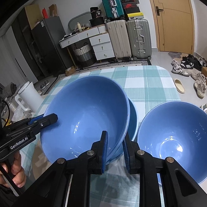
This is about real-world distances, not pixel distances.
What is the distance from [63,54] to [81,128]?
2.426 metres

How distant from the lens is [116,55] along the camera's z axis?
174.4cm

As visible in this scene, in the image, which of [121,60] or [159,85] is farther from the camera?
[121,60]

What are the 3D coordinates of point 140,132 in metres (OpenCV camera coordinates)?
(0.069, 0.053, 0.167)

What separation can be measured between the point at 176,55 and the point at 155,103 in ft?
7.418

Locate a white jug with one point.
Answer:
(28, 95)

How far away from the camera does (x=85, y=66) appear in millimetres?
2114

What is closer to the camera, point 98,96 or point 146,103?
point 98,96

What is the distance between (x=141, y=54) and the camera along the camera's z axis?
1558 millimetres

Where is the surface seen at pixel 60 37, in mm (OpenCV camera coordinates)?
(-1119, -1647, 1820)

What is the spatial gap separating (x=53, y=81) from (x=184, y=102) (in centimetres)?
265.0

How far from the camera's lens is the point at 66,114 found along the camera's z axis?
0.206 m

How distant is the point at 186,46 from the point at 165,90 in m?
2.660

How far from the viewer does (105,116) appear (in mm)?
194

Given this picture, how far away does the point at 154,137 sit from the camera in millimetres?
193

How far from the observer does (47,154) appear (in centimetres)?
12.7

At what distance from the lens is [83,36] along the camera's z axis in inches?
61.79

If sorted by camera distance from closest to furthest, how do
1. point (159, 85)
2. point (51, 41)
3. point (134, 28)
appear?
point (159, 85) → point (134, 28) → point (51, 41)
